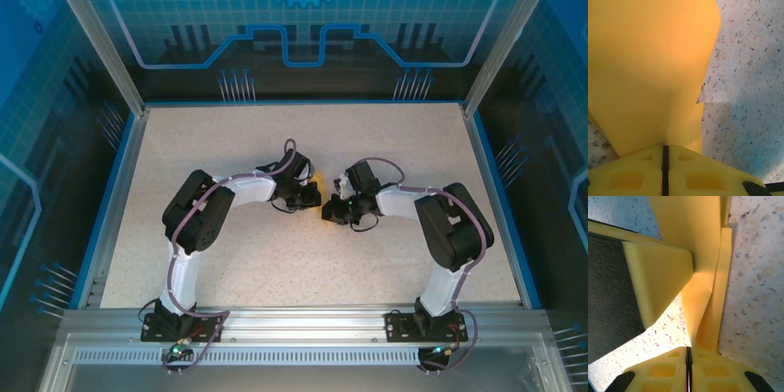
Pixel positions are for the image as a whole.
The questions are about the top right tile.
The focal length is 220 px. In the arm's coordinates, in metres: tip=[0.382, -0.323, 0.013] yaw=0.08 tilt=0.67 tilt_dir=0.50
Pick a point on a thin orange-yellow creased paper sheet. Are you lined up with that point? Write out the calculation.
Thin orange-yellow creased paper sheet: pixel (622, 21)
Going straight down, the gripper lands at: (665, 155)
Gap right in the picture ≈ -0.018 m
Gap up in the picture ≈ 0.054 m
Picture right, in the arm's axes = (cos(yaw), sin(yaw)) = (cos(0.08), sin(0.08)) = (0.997, 0.080)
Picture up, in the arm's axes = (-sin(yaw), cos(yaw)) = (-0.080, 0.997)
Move = gap right × picture right + gap up × picture up = -0.018 × (0.997, 0.080) + 0.054 × (-0.080, 0.997) = (-0.022, 0.052) m
Target = tip + move = (0.382, -0.323) + (-0.022, 0.052) = (0.360, -0.271) m
Distance to move = √((-0.022)² + 0.052²) = 0.056 m
Lined up (within 0.02 m)? 0.056 ≥ 0.02, so no
